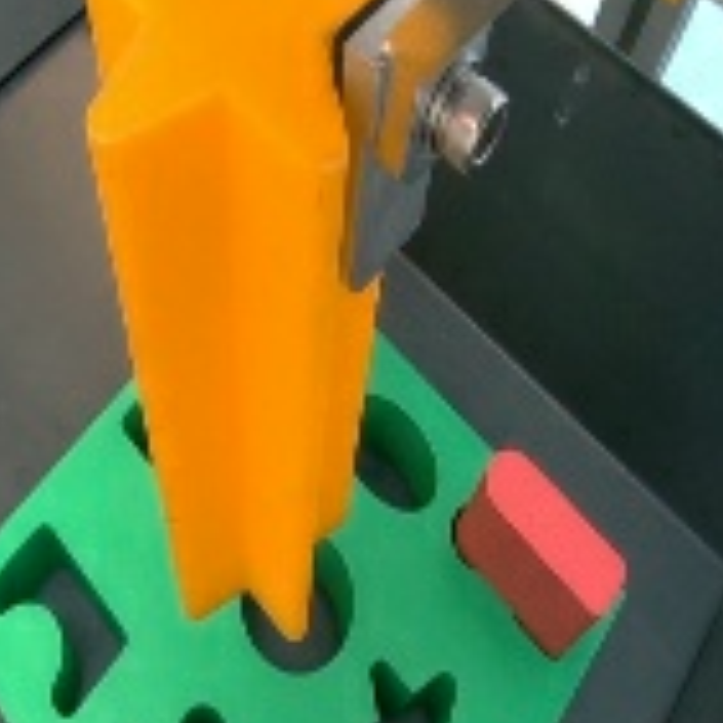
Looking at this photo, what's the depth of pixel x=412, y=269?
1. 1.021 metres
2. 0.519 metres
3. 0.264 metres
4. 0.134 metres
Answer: 2. 0.519 metres
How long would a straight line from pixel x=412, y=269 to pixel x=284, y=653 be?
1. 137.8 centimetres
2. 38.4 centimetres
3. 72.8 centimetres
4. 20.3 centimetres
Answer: 4. 20.3 centimetres
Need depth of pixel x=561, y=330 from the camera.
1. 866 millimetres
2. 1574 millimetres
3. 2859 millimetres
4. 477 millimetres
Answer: 4. 477 millimetres
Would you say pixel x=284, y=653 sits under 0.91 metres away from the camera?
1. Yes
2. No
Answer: 1. Yes
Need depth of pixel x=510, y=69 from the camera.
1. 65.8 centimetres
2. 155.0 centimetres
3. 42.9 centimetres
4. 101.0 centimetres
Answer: 3. 42.9 centimetres
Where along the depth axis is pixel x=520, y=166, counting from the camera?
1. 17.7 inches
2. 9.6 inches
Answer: 1. 17.7 inches
